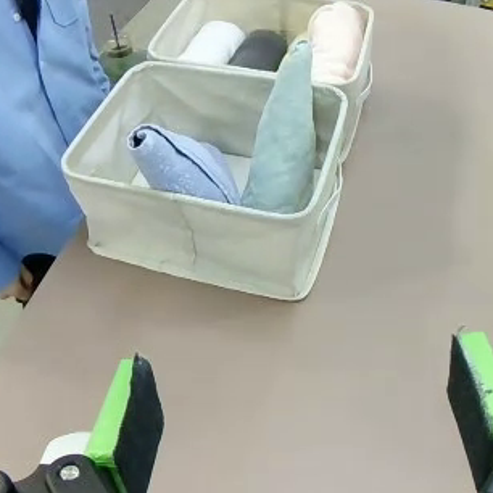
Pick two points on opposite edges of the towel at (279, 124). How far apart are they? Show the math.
Actual size ≈ 6.4 cm
Edges: (259, 120), (314, 133)
Size in the image = √((314 − 259)² + (133 − 120)²) = 57 px
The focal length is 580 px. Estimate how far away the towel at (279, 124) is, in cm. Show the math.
Distance from the camera = focal length × actual size / size in the image = 580 × 6.4 / 57 = 65.1 cm
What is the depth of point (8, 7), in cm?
70.5
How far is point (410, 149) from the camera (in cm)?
80.5
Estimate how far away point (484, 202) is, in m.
0.731
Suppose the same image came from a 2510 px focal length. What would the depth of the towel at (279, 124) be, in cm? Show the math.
Distance from the camera = focal length × actual size / size in the image = 2510 × 6.4 / 57 = 281.8 cm
